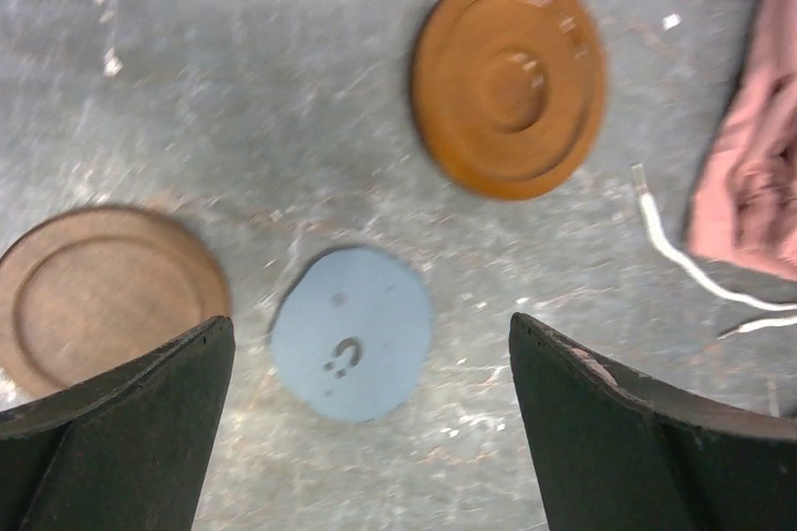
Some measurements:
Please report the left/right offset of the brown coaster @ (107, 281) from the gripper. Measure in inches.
Estimate: 4.1 inches to the left.

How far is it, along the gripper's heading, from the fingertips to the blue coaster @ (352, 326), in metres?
0.046 metres forward.

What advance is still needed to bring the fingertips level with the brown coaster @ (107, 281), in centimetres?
Around 3.7 centimetres to go.

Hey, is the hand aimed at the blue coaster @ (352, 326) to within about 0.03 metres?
No

